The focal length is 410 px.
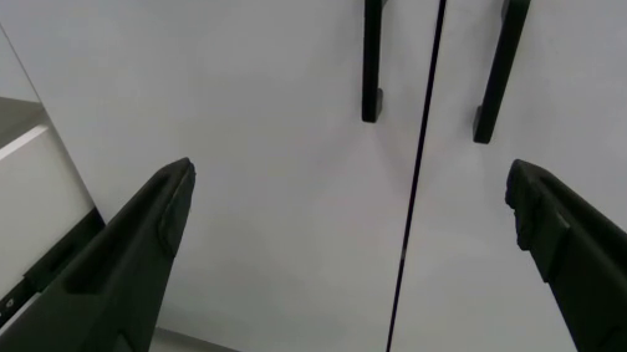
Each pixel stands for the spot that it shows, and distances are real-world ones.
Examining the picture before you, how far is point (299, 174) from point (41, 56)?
0.876 feet

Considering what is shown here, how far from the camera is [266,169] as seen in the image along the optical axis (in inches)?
15.23

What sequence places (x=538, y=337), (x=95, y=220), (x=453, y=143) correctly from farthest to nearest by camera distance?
(x=95, y=220), (x=538, y=337), (x=453, y=143)

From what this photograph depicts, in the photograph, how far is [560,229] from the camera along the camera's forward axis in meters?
0.094

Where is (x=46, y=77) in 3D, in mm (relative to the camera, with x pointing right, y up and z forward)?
(-262, 96, 403)

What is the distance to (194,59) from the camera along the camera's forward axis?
0.333 meters

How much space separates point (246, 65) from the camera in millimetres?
321

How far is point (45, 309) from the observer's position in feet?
0.234

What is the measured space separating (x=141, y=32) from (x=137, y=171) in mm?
170

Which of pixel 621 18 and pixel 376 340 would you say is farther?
pixel 376 340

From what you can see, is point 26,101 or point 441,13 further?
point 26,101

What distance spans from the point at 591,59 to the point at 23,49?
1.544ft

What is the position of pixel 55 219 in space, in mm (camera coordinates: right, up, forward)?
(-315, -54, 500)

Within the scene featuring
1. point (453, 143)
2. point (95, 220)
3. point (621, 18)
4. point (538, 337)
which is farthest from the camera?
point (95, 220)

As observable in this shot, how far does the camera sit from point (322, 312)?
0.514 meters

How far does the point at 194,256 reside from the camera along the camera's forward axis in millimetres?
533

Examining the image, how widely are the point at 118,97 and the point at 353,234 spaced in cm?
26.2

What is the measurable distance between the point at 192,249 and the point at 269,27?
0.327m

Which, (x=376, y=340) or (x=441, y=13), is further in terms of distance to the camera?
(x=376, y=340)

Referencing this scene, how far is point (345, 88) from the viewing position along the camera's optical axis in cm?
30.7

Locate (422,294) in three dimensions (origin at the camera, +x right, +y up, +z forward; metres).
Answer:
(0.117, -0.127, 0.429)

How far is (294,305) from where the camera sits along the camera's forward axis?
0.522m

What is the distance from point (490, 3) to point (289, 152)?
7.73 inches
